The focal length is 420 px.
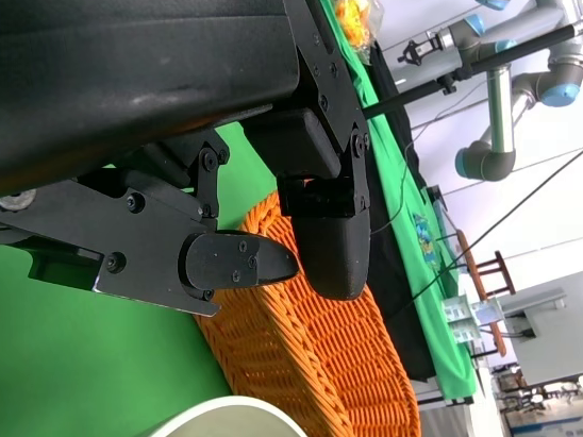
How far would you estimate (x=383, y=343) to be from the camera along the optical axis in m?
0.430

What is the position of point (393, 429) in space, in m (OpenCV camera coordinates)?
(0.101, 0.210, 0.414)

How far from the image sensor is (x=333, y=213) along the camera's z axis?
12.6cm

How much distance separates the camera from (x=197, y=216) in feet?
0.376

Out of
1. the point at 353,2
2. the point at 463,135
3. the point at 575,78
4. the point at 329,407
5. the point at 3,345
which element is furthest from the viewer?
the point at 463,135

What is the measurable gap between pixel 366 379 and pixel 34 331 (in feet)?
1.062

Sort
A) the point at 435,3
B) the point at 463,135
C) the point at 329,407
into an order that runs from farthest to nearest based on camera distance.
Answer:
1. the point at 463,135
2. the point at 435,3
3. the point at 329,407

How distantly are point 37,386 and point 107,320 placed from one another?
0.050 m

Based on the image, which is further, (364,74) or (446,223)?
(446,223)

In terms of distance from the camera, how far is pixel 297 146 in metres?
0.113

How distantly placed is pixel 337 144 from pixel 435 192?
1.648 m

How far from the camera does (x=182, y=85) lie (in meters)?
0.064

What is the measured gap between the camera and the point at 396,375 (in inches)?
17.06

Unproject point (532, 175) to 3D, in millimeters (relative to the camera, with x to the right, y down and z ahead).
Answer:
(1055, -186, 1772)

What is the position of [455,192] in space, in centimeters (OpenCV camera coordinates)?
(75.9, -11.8, 189.4)

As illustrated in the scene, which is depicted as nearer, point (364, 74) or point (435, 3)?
point (364, 74)

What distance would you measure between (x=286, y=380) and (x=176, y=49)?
24.8 centimetres

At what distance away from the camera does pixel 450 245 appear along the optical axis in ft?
4.092

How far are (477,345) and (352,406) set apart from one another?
704 millimetres

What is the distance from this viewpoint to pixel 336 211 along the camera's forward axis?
0.125m

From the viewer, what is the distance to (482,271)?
42.48 inches

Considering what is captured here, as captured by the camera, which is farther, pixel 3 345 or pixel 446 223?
pixel 446 223

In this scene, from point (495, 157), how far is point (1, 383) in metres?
1.442
